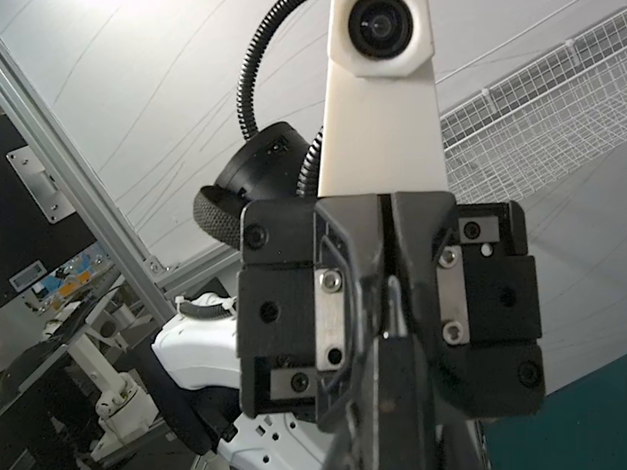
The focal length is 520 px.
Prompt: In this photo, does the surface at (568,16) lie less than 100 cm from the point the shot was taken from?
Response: yes

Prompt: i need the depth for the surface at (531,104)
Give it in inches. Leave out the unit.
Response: 24.3

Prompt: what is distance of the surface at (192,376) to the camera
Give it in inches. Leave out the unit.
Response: 18.3

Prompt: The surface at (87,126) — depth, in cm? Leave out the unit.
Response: 74.6

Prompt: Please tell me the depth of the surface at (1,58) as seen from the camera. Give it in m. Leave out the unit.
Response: 0.724

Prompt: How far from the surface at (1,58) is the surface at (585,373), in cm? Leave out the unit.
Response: 90.0

